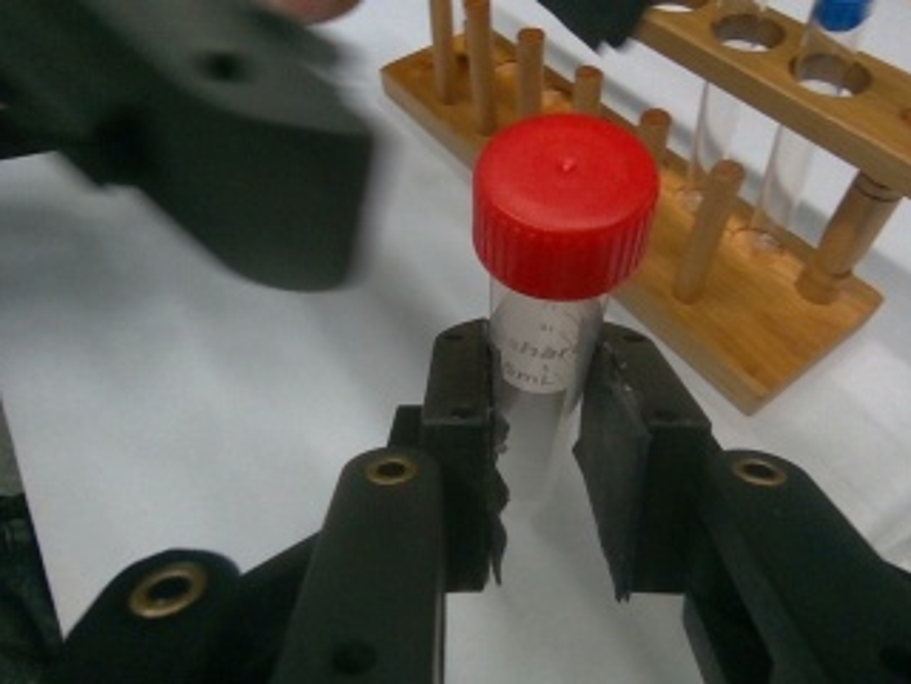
For a two-finger grasp, how wide is the red screw cap in cm? Answer in a sentence.
That'd be about 1.6 centimeters.
